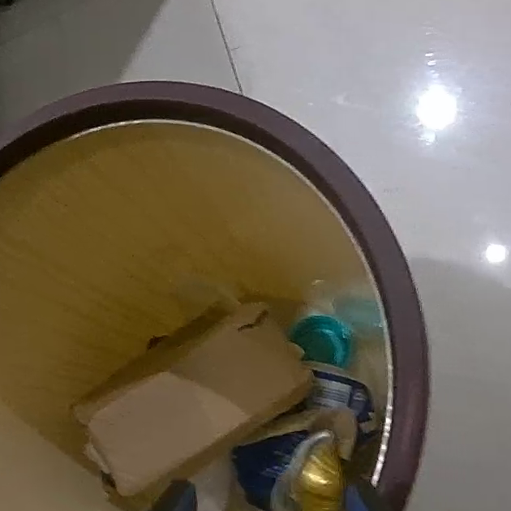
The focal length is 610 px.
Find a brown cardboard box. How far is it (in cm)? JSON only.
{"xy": [225, 372], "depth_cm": 34.5}
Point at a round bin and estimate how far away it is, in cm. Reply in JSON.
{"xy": [67, 245], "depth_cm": 31.1}
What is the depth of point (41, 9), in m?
0.60
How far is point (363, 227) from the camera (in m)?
0.21
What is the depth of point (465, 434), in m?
0.43
